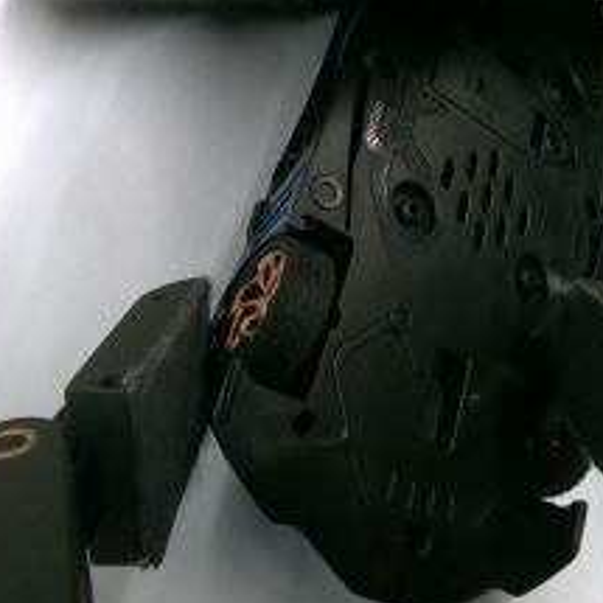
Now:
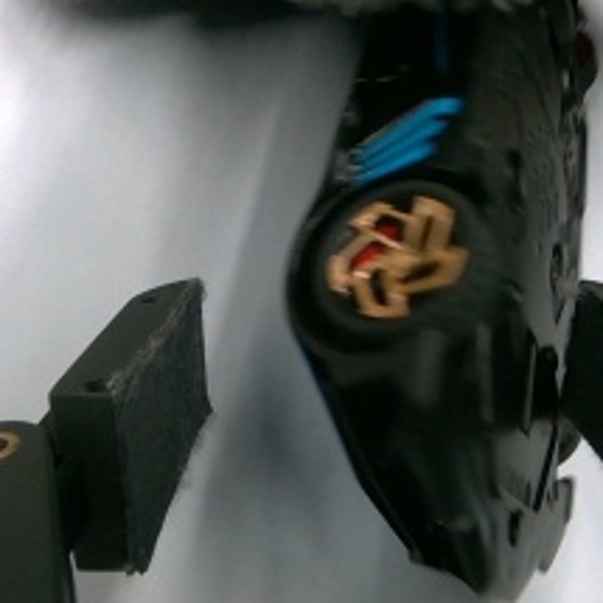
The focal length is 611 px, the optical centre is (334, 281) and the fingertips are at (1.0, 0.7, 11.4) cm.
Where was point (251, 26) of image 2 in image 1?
[263, 23]
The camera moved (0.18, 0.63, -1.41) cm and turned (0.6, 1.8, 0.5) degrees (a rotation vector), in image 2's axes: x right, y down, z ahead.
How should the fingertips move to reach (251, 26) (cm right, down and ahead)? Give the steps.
In image 1: (263, 23)
Lens distortion: small
Without the rotation = (263, 23) rotated by (-0.6, -1.8, -0.5) degrees = (242, 30)
Shift in x = 242 - 251 = -9 px, too small to triangulate
Depth ≈ 16.8 cm
Right of the camera = (x - centre x) · depth / focal length = (251 - 334) · 16.8 / 611 = -2.3 cm
Down from the camera = (y - centre y) · depth / focal length = (26 - 281) · 16.8 / 611 = -7.0 cm
From the fingertips = (right, down, depth) - fingertips = (-2.3, -7.0, 16.8) - (1.0, 0.7, 11.4) = (-3.3, -7.7, 5.4) cm
Between the fingers? no
